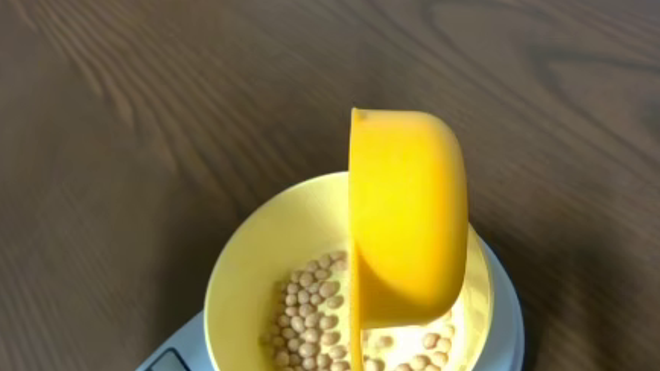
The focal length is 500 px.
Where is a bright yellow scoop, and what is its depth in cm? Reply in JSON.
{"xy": [409, 218], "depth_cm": 10.6}
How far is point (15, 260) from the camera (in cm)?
35.2
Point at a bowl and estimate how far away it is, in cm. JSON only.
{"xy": [295, 228], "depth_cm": 23.8}
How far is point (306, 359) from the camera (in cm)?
22.9
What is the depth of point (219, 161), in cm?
36.2
